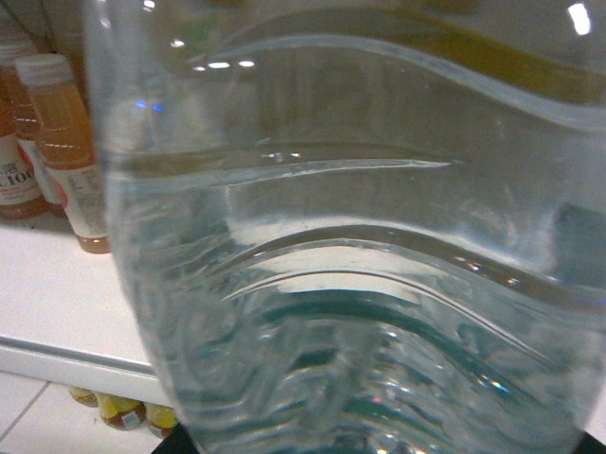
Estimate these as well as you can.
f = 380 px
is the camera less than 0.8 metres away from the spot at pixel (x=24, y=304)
yes
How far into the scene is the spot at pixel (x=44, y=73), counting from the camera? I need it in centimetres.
It's about 32.0 centimetres away.
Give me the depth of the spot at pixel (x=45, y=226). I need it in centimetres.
Approximately 47.1 centimetres.
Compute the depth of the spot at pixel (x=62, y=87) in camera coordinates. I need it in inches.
Maybe 13.1 inches.
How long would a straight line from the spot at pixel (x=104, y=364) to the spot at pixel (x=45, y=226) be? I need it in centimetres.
They're about 24.5 centimetres apart.
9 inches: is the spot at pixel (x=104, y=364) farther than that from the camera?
yes
